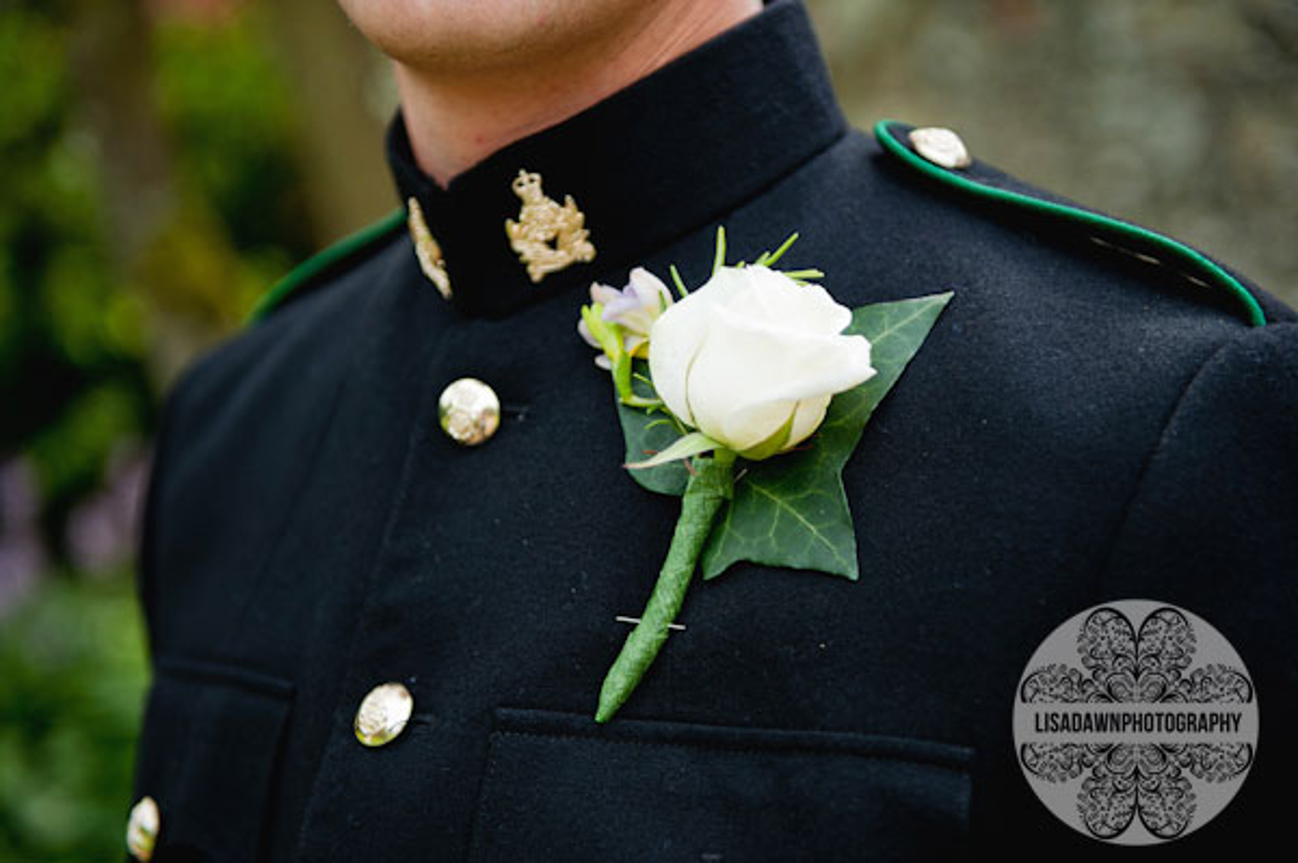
Operator: With the gripper opened to 0.2 m, will the ivy leaf at (810,479) fit between the fingers?
Robot: Yes
Operator: With the gripper opened to 0.06 m, will the regimental insignia badge at (546,230) fit between the fingers?
Robot: Yes
Operator: With the gripper opened to 0.06 m, will the boutonniere at (743,420) fit between the fingers?
Robot: No
Operator: How big is the shoulder epaulette at (1022,197) along its longest side (metres)? Leave out the unit.
Robot: 0.147
Operator: Between the two, the boutonniere at (743,420) and the ivy leaf at (810,479), which is the larger?
Robot: boutonniere
Operator: What is the longest measurement of the green flower stem at (669,580) (metres)? Leave out the unit.
Robot: 0.090
